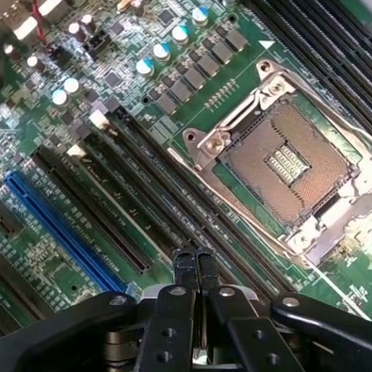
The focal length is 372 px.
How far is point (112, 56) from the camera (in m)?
0.21
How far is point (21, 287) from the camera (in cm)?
20.4
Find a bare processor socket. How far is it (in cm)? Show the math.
Position in the image: (284, 159)
Edges: (248, 123), (324, 203)
Apparent span = sqrt((324 - 248)^2 + (203 - 123)^2) = 110 px
Physical span ≈ 5.9 cm
Depth = focal length * physical span / apparent span = 372 * 5.9 / 110 = 20.0 cm
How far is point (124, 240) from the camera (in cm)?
19.7
